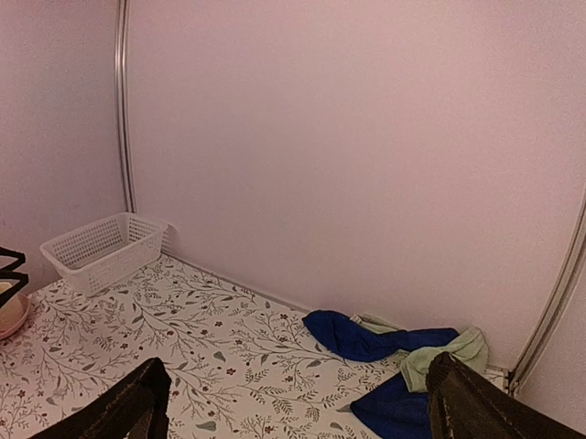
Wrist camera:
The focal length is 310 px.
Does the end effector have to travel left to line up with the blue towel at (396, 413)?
No.
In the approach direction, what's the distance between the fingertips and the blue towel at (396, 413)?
I'd say 18.0 cm.
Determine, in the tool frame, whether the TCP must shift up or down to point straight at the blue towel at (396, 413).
Move the gripper down.
